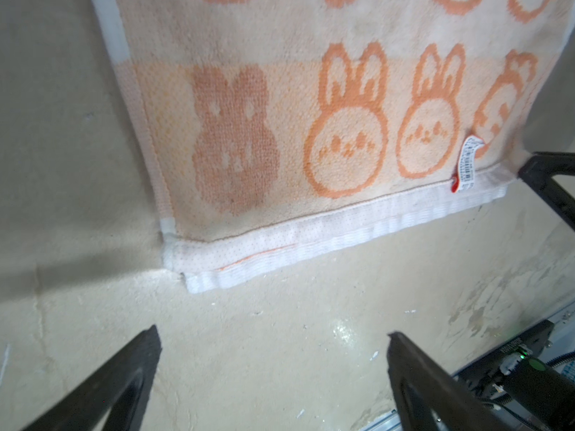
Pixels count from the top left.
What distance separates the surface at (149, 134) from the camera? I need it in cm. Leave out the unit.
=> 9.3
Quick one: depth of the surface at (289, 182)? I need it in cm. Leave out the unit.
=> 12.6
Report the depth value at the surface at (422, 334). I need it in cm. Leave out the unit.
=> 25.2
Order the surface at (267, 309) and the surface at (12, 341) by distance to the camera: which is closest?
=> surface at (12, 341)
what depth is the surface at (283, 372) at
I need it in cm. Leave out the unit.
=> 18.4
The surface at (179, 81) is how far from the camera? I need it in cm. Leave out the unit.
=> 9.0
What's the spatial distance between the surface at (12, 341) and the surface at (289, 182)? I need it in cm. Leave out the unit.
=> 14.1
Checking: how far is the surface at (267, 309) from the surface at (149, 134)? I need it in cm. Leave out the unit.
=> 11.4
